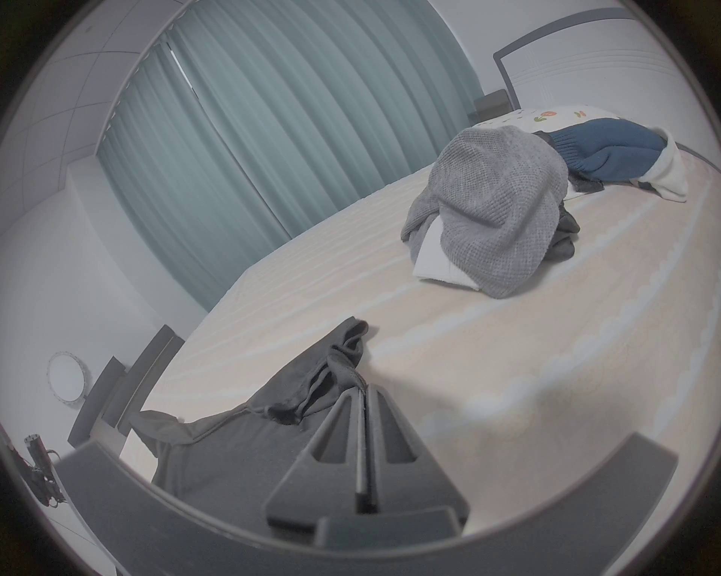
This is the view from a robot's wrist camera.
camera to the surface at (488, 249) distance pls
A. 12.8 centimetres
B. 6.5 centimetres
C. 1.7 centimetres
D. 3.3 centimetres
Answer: A. 12.8 centimetres
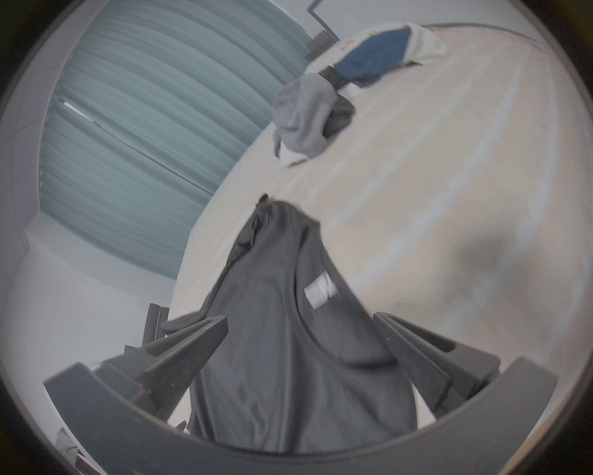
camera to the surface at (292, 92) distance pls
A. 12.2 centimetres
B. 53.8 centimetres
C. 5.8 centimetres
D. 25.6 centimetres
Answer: D. 25.6 centimetres
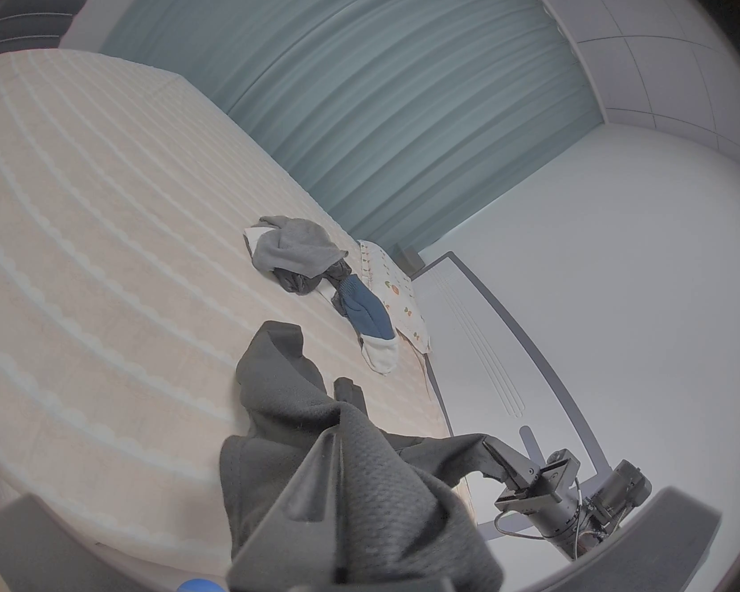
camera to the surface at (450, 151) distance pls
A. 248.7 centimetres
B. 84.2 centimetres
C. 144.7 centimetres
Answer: C. 144.7 centimetres
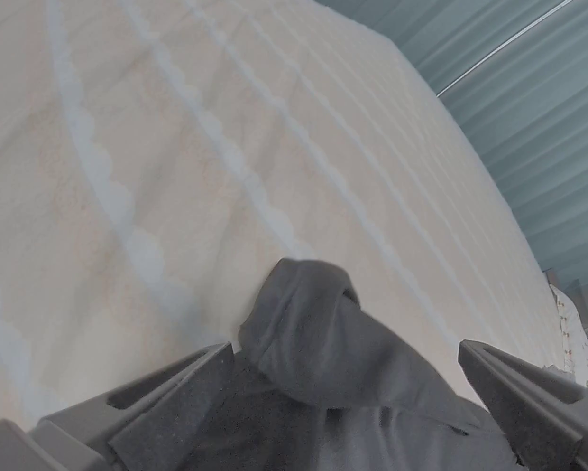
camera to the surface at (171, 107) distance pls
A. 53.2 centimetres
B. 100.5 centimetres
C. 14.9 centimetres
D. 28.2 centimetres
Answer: C. 14.9 centimetres
